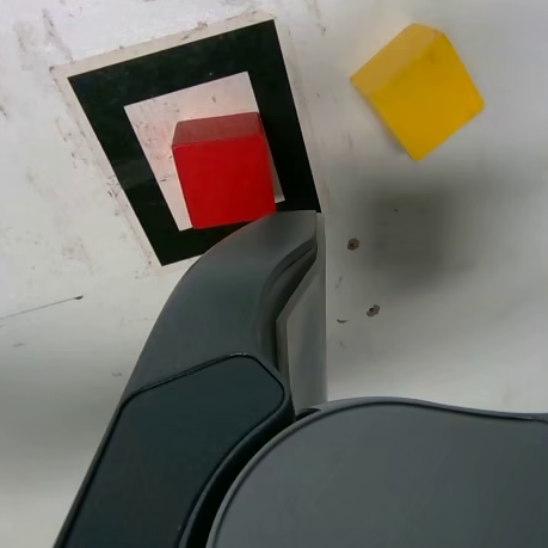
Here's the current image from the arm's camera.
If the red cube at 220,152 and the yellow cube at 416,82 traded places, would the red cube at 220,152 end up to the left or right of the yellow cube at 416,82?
right

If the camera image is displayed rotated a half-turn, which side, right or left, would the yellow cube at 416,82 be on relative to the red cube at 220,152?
left

